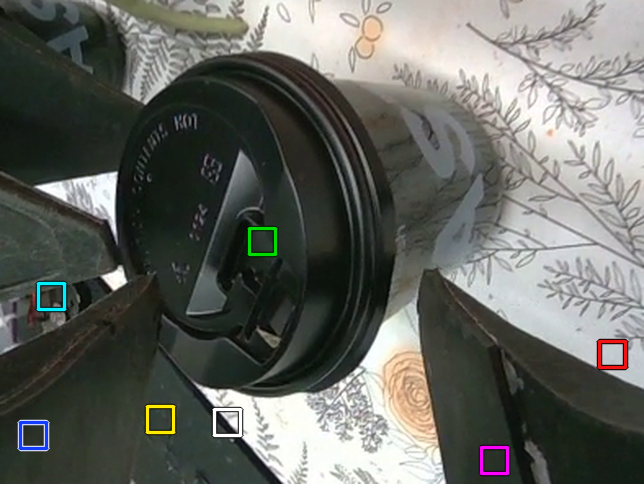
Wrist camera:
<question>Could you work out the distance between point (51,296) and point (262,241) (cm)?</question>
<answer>39.9 cm</answer>
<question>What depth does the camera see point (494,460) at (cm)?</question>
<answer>9.8 cm</answer>
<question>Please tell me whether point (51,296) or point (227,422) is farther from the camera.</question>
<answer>Point (51,296)</answer>
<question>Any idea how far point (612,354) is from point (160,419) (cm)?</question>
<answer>30.1 cm</answer>
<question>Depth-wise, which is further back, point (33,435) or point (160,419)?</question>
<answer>Point (160,419)</answer>
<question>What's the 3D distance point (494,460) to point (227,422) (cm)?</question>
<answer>29.4 cm</answer>
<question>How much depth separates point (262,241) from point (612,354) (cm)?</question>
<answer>5.9 cm</answer>
